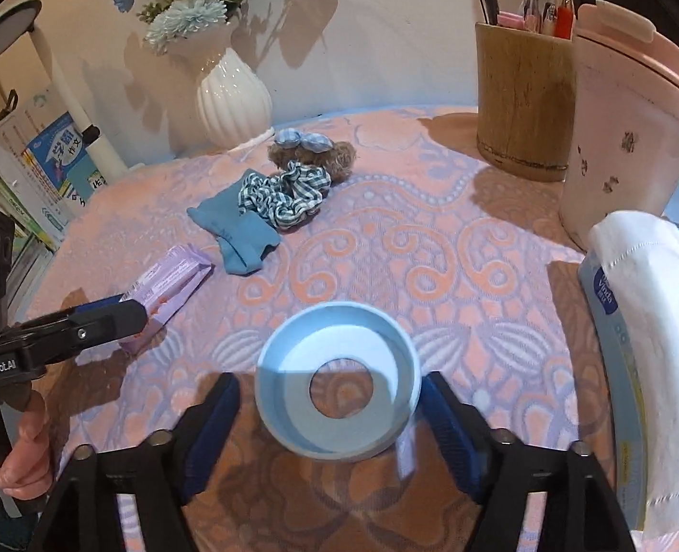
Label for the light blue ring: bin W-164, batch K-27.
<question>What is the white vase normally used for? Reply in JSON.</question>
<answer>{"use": "holding flowers"}</answer>
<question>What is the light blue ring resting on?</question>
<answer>A table with a patterned cover</answer>
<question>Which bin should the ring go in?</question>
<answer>The ring should go in bin W-164.</answer>
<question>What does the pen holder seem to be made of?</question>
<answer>The pen holder seems to be made of wood or bamboo.</answer>
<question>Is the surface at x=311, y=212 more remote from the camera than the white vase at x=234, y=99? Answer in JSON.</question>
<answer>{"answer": false}</answer>
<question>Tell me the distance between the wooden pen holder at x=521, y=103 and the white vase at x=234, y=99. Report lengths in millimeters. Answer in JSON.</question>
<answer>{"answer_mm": 278}</answer>
